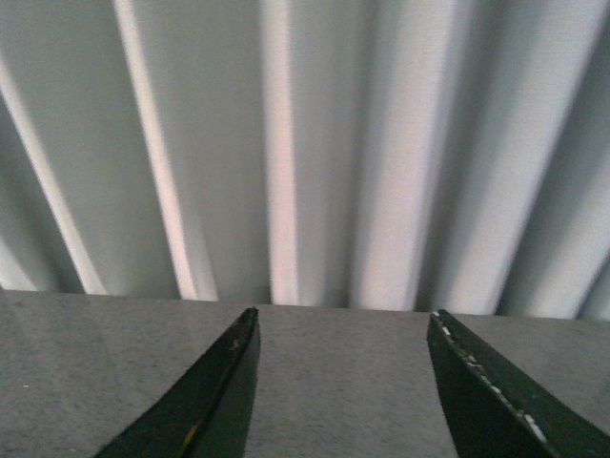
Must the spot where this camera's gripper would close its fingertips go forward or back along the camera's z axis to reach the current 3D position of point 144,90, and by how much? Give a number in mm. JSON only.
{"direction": "forward", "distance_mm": 258}

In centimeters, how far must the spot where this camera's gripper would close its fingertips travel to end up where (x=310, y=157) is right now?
34.0

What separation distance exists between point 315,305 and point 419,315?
5.48 inches

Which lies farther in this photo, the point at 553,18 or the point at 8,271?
the point at 8,271

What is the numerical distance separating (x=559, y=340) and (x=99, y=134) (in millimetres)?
596

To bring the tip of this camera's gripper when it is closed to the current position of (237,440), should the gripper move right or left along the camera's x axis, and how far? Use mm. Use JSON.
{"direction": "left", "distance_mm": 23}

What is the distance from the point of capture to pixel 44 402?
0.383 meters

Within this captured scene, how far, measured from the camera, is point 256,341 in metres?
0.097

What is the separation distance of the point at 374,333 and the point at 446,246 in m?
0.140

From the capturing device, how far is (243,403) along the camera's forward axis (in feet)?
0.280

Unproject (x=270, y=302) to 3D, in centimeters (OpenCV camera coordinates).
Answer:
(-4.9, 9.6, 52.6)

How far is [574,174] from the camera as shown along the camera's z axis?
401mm

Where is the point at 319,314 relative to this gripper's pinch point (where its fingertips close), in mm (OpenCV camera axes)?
(11, 83, 398)

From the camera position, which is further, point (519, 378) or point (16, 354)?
point (16, 354)

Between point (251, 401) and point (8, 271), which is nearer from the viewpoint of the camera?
point (251, 401)

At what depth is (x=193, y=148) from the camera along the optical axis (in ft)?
1.388

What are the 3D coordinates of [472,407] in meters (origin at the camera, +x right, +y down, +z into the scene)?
(0.033, 0.034, 0.074)

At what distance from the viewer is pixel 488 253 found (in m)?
0.449

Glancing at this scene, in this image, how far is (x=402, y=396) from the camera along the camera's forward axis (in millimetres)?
389

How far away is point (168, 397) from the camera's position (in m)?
0.068

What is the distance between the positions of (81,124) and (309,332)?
1.155 ft

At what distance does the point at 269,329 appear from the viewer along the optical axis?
473 millimetres

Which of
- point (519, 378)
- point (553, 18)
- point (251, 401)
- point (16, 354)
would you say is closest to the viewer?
point (519, 378)

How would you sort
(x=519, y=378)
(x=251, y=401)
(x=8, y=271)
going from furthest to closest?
(x=8, y=271) → (x=251, y=401) → (x=519, y=378)

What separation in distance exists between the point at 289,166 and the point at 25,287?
0.425 meters

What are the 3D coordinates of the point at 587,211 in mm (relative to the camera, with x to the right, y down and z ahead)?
(311, -25, 415)

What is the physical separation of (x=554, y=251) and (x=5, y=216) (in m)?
0.687
